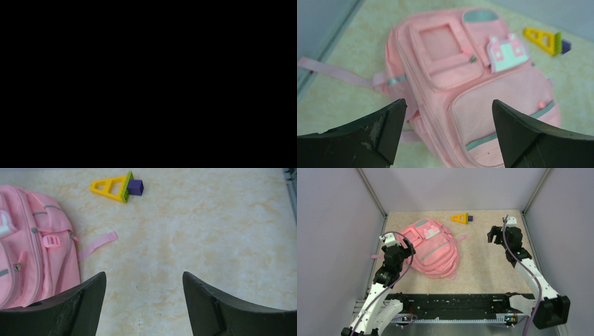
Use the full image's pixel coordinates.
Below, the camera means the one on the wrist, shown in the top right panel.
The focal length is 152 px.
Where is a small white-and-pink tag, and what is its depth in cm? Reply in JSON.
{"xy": [506, 52], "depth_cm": 32.6}
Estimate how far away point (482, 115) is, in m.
0.26
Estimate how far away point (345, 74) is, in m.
0.36
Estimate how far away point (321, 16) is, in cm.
38.4
